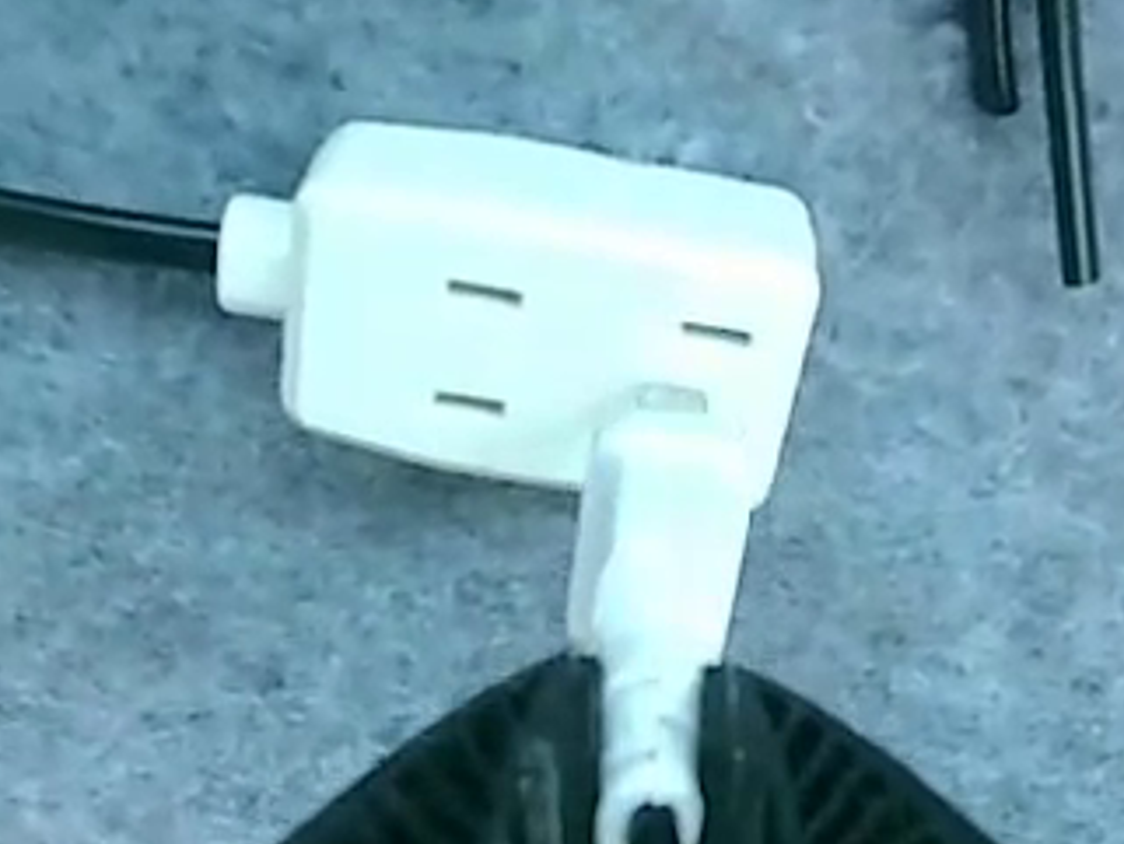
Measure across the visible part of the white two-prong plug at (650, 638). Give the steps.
Physical size ≈ 1.4 cm
Opposite edges: (569, 627), (718, 648)
Size in pixels = sqrt((718 - 569)^2 + (648 - 627)^2) = 150 px
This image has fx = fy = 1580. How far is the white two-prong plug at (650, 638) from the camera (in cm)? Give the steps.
Depth = focal length * physical size / size in pixels = 1580 * 1.4 / 150 = 14.7 cm
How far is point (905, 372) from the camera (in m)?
0.175
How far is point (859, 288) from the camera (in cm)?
17.0
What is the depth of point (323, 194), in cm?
14.6
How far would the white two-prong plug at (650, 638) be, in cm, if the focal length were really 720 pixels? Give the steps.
Depth = focal length * physical size / size in pixels = 720 * 1.4 / 150 = 6.7 cm
